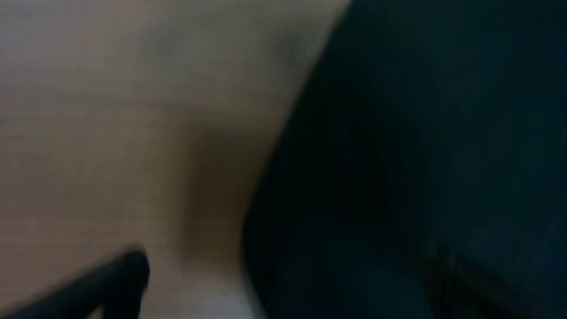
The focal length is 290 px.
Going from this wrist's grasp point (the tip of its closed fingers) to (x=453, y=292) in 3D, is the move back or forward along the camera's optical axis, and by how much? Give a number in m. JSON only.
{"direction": "back", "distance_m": 0.018}

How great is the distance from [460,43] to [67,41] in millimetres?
253

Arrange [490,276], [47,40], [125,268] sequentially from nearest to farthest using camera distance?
[125,268]
[490,276]
[47,40]

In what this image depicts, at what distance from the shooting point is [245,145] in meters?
0.169

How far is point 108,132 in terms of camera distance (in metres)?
0.171

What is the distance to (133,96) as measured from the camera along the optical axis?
177mm

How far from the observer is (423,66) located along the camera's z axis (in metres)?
0.178

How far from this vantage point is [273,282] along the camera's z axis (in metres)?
0.152

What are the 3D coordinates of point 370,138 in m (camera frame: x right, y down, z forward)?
(0.050, -0.012, 0.169)

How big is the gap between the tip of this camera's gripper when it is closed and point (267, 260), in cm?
6.3

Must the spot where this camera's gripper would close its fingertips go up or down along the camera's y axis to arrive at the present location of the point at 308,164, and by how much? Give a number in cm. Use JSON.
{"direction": "up", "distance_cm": 3.1}

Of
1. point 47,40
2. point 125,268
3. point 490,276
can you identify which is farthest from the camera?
point 47,40

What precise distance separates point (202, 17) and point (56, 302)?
17.9 cm

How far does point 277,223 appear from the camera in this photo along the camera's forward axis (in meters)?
0.159

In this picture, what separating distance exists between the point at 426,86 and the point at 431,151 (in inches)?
1.60

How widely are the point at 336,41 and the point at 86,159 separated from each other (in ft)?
0.552

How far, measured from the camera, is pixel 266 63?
181 millimetres

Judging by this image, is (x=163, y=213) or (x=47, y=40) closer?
(x=163, y=213)

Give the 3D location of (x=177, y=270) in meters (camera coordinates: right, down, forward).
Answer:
(-0.058, 0.060, 0.154)

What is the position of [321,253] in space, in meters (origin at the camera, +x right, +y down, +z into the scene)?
(0.019, 0.051, 0.156)

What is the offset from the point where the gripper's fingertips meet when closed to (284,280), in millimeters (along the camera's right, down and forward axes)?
(0, 30, 57)

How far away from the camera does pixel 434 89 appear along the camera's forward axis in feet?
0.574

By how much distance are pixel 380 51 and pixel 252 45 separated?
0.081 m

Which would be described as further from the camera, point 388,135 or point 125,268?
point 388,135

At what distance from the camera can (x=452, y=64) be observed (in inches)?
7.01

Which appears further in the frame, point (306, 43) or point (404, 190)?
point (306, 43)

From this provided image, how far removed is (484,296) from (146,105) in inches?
7.18
